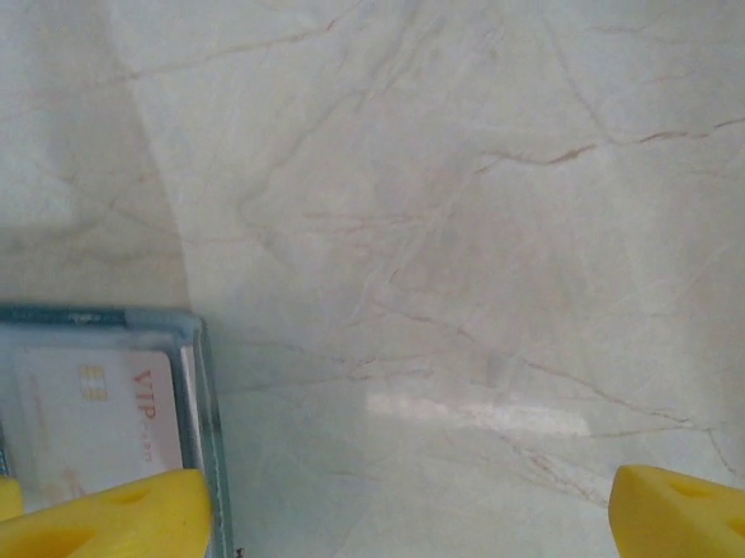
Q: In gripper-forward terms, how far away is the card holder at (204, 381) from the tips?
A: 62 mm
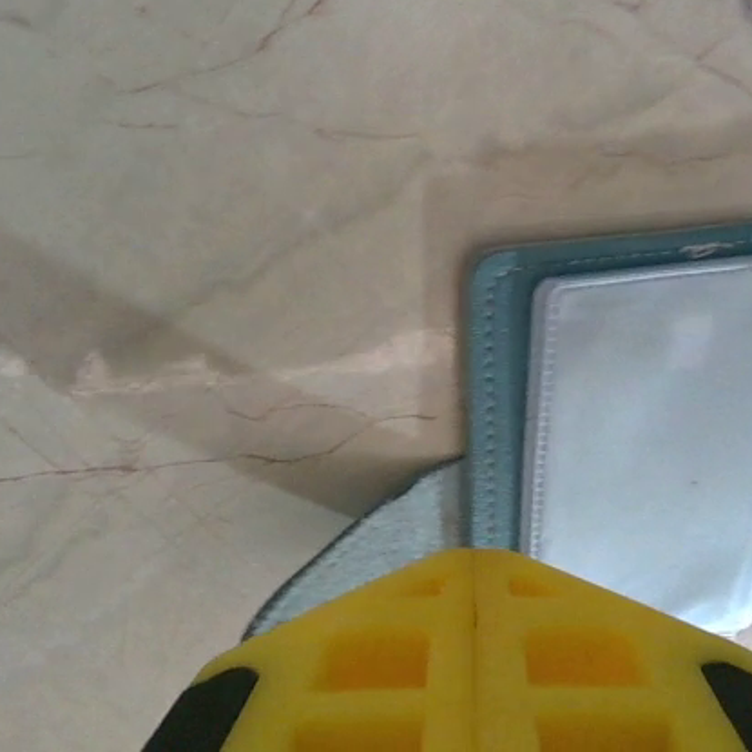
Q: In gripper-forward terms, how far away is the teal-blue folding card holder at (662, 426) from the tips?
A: 43 mm
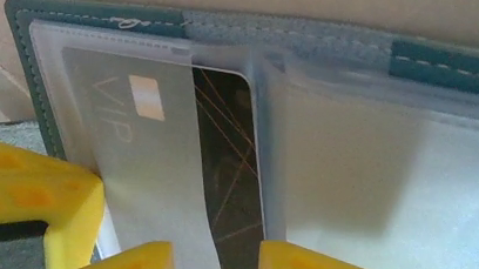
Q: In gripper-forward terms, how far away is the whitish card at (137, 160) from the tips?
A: 33 mm
